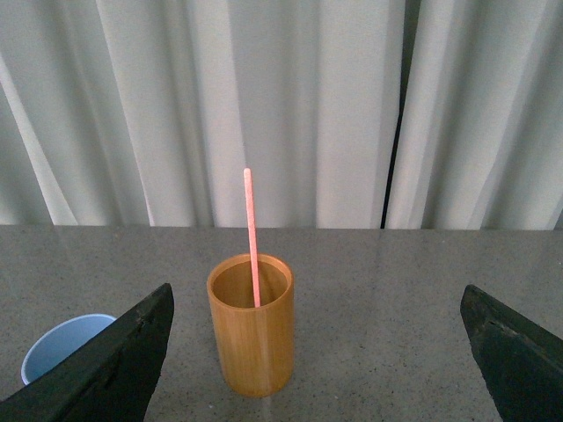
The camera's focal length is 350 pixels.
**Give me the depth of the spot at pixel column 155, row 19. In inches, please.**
about 19.3 in

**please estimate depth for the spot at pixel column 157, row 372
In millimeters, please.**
about 89 mm

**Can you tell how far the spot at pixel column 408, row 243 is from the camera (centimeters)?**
about 60.3 cm

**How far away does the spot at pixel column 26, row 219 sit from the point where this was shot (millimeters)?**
about 706 mm

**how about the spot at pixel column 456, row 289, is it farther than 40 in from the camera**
no

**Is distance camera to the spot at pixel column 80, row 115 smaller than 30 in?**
yes

